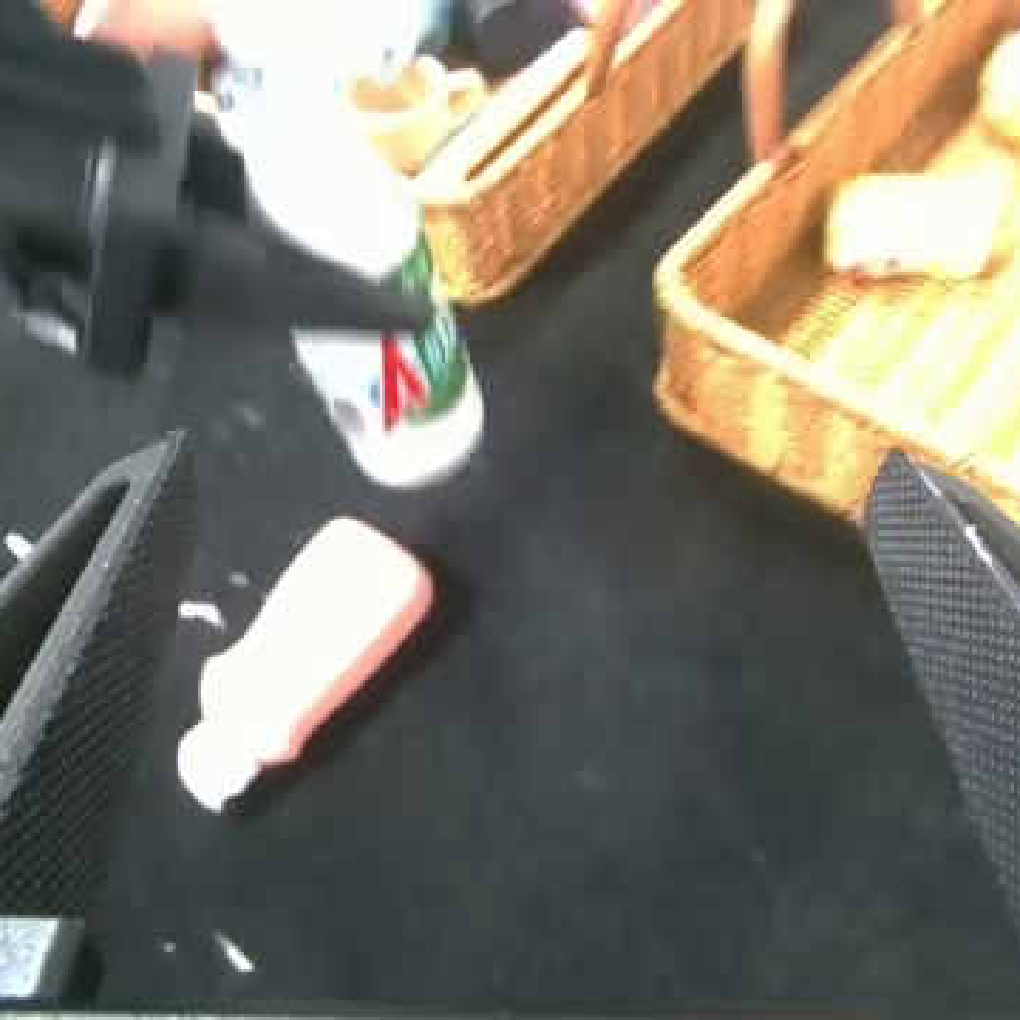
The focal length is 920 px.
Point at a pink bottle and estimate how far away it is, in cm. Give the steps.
Position in the image: (347, 604)
Edges: (185, 781), (398, 545)
Apparent span = sqrt((398 - 185)^2 + (781 - 545)^2) = 318 px
Physical span ≈ 11.7 cm
Depth = focal length * physical span / apparent span = 920 * 11.7 / 318 = 33.8 cm
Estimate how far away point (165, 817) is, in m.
0.348
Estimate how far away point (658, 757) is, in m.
0.325
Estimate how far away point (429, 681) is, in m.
0.357
